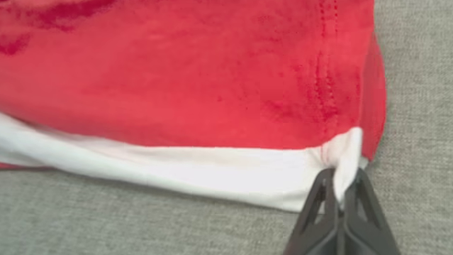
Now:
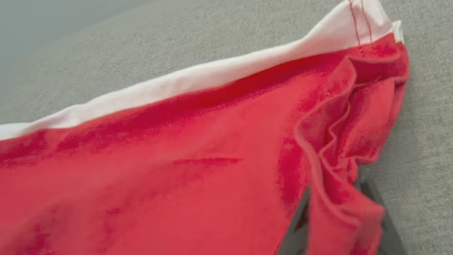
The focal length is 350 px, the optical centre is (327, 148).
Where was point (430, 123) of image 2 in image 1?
out of view
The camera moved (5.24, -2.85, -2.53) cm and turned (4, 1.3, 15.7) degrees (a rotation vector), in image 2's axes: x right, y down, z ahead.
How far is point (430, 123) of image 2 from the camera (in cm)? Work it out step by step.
Same point in image 1: out of view, so can't triangulate
Depth ≈ 14.2 cm
